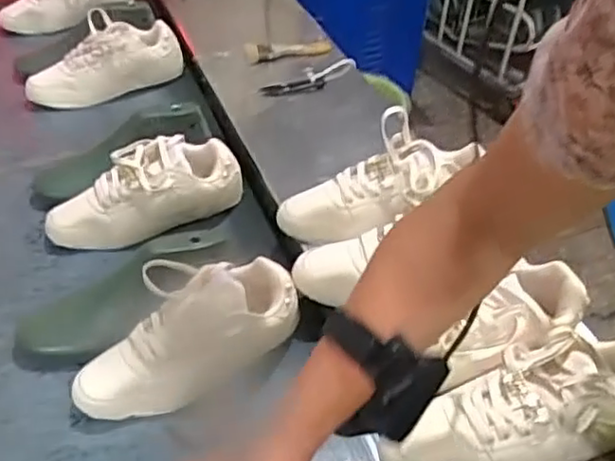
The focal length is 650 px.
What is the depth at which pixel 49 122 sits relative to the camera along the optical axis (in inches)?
39.37

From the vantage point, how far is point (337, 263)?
0.700 meters

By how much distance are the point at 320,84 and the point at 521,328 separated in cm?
56.1

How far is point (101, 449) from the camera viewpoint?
23.99 inches

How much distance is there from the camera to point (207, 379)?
0.653m

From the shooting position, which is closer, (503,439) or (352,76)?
(503,439)

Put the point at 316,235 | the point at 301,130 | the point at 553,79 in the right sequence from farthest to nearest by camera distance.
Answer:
the point at 301,130, the point at 316,235, the point at 553,79

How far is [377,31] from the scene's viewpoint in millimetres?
1879

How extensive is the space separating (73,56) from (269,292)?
55.9cm

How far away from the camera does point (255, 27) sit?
1357 mm

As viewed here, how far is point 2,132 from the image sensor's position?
96.5cm

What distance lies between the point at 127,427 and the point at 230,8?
3.140 feet

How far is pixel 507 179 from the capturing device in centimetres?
40.6

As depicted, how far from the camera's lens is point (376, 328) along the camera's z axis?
1.413 feet

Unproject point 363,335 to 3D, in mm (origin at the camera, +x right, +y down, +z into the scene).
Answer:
(36, 69, 426)

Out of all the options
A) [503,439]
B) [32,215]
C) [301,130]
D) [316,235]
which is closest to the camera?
[503,439]

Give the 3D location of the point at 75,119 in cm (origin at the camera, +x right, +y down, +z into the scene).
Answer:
(-36.9, -17.5, 101.7)

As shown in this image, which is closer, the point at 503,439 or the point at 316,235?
the point at 503,439

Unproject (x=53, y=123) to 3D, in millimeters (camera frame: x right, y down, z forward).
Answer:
(-398, -167, 999)

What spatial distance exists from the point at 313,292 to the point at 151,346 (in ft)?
0.609

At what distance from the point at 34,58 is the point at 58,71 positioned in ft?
0.346

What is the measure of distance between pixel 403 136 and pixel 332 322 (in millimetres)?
425

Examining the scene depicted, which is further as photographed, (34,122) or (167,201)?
(34,122)
